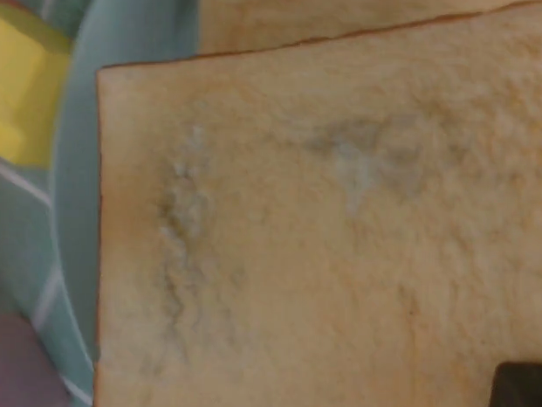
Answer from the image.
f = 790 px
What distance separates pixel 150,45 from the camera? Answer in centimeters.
Pixel 150,45 sits about 23.2 centimeters away.
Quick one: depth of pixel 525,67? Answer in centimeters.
11.0 centimeters from the camera.
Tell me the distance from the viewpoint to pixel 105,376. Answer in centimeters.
I'd say 14.4 centimeters.
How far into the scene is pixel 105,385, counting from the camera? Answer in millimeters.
144 millimeters, roughly.
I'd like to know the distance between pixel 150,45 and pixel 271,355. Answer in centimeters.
My estimate is 13.0 centimeters.
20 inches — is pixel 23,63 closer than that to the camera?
yep
